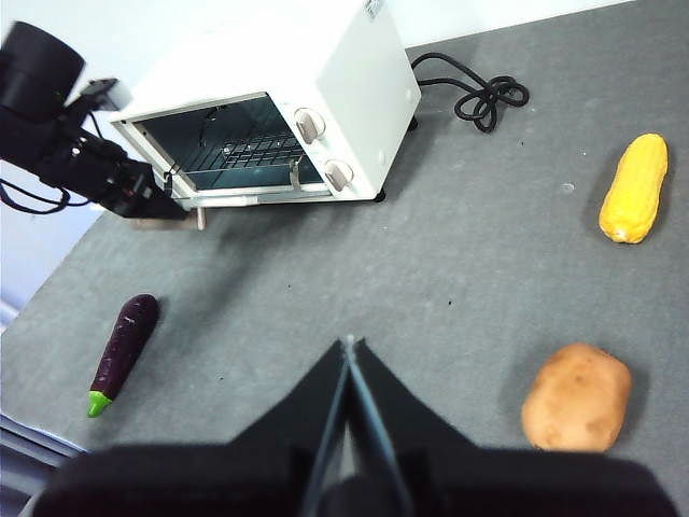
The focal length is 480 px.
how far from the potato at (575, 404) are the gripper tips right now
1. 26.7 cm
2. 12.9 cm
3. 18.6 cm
1
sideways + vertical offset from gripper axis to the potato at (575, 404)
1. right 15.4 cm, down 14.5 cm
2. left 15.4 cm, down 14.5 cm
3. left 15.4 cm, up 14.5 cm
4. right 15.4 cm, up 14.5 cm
1
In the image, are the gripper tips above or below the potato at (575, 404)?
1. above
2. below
1
